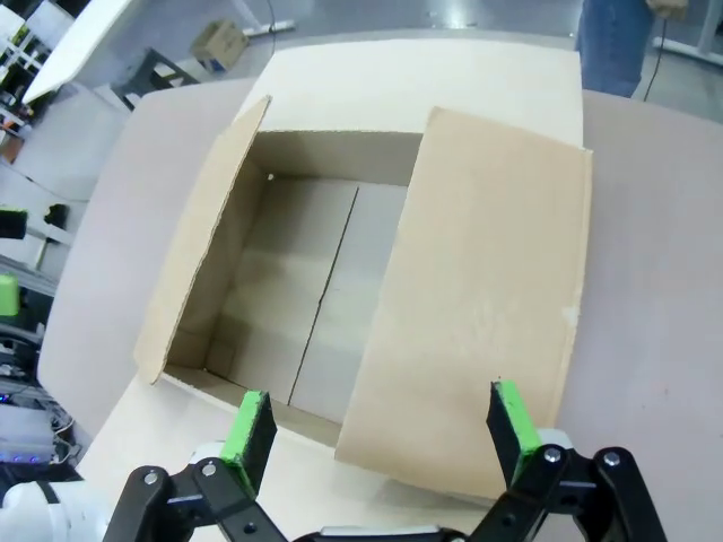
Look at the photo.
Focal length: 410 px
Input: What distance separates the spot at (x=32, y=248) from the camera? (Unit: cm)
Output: 219.6 cm
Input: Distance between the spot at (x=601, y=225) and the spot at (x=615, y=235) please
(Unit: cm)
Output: 1.6 cm
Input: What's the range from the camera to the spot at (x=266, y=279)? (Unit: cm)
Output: 43.6 cm
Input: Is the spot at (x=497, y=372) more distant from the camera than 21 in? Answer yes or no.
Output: No
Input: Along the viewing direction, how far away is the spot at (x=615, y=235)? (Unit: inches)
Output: 12.9 in
